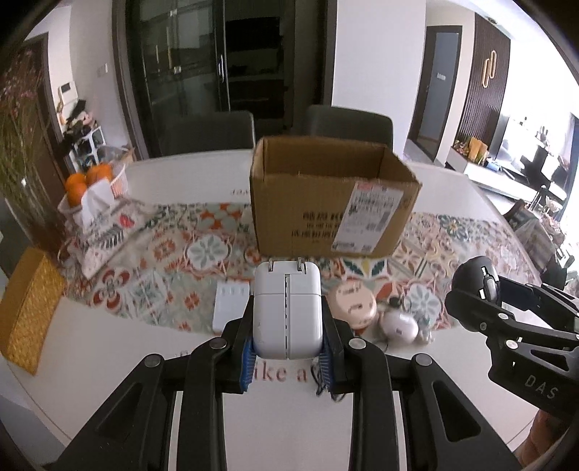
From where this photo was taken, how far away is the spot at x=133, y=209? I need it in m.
0.396
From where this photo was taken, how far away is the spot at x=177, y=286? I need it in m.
0.332
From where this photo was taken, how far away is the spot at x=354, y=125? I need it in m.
0.764
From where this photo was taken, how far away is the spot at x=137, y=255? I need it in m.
0.374
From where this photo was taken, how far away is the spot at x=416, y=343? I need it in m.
0.266
